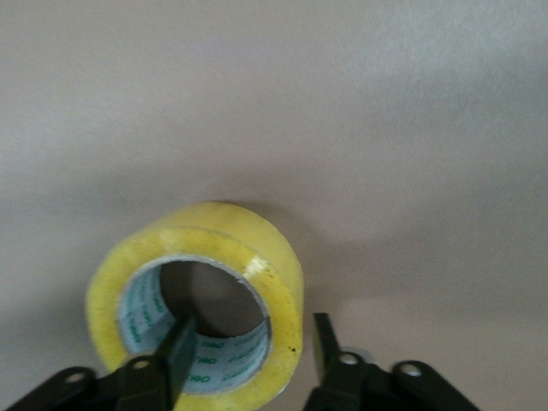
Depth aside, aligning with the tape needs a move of 0.3 in left and 1.0 in down.
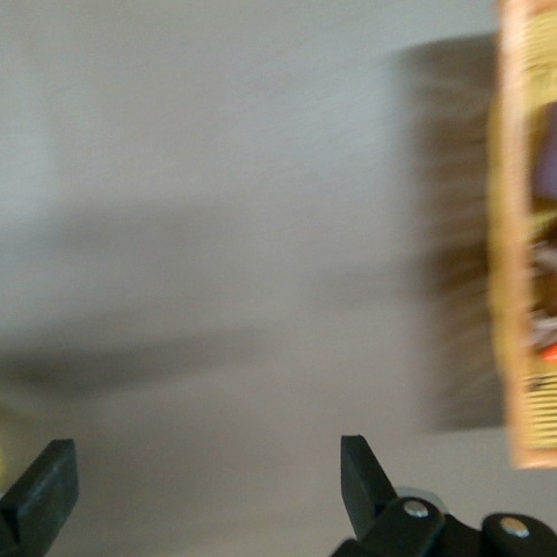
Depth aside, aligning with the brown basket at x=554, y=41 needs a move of 7.4 in right and 7.2 in up.
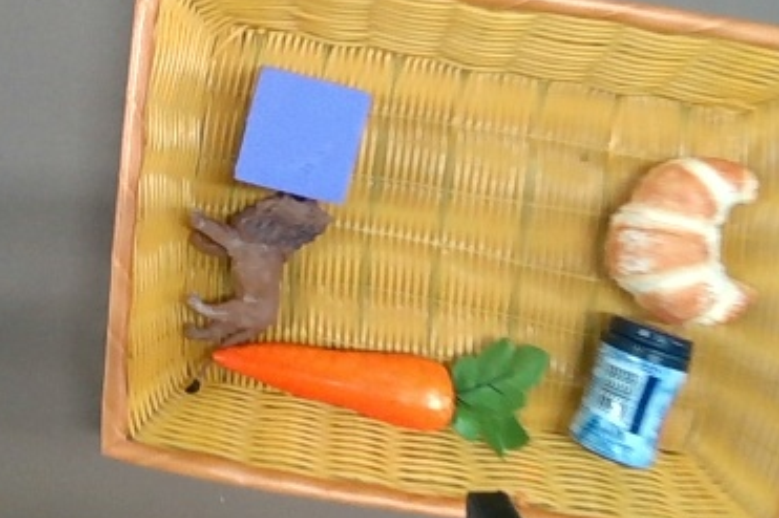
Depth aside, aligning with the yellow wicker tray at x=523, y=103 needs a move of 6.1 in right and 3.4 in up.
